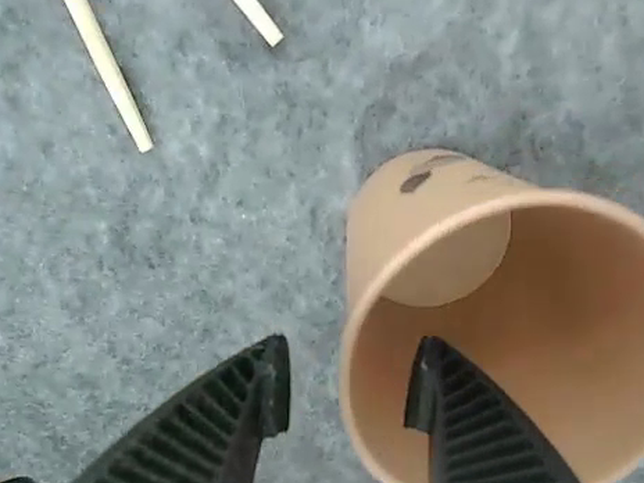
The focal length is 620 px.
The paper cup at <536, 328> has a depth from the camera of 6.8 inches.
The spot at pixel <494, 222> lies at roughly 7.8 inches from the camera.
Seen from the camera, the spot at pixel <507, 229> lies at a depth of 7.8 inches.
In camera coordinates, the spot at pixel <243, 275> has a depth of 8.1 inches.
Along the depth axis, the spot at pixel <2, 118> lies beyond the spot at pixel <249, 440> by 3.1 inches.
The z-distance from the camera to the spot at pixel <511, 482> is 3.5 inches.
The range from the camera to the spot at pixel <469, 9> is 7.2 inches.
